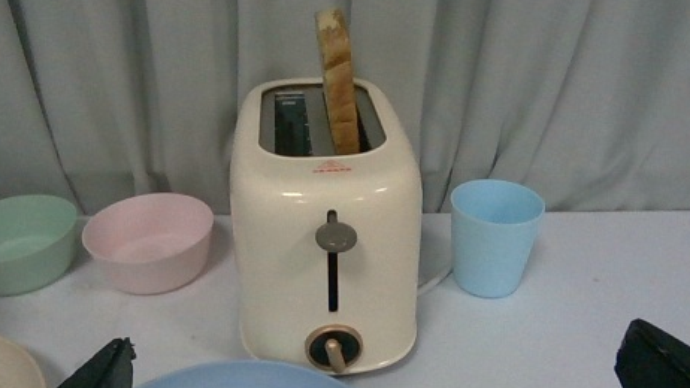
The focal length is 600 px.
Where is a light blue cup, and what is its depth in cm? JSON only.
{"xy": [480, 245], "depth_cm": 48.1}
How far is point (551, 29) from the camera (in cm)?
50.2
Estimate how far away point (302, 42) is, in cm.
51.7
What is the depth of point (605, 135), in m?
0.572
